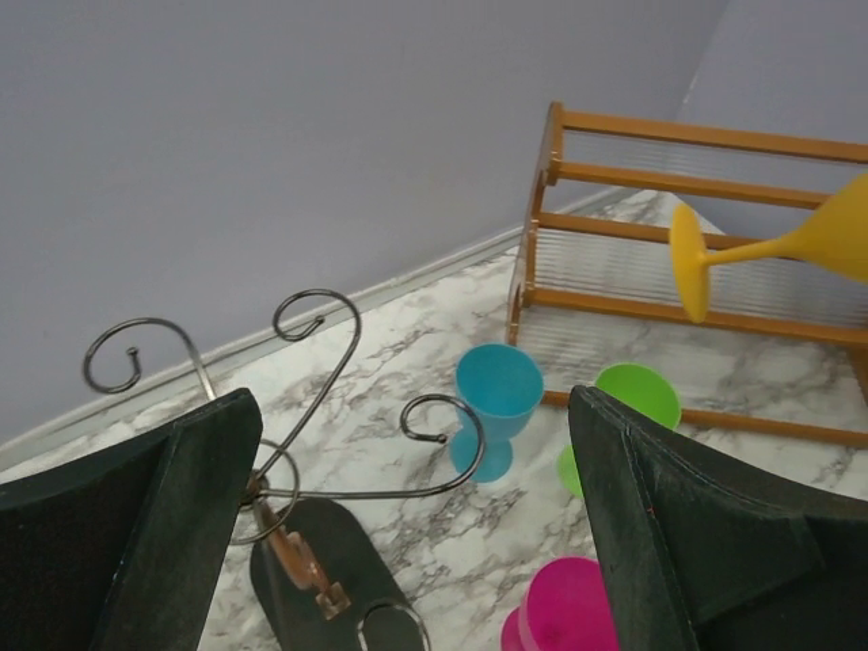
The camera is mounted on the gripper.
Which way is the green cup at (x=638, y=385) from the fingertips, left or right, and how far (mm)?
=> right: 208 millimeters
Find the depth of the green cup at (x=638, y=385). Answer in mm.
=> 530 millimeters
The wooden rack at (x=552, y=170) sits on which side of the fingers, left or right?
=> right
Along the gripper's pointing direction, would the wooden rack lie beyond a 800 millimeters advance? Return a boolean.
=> false
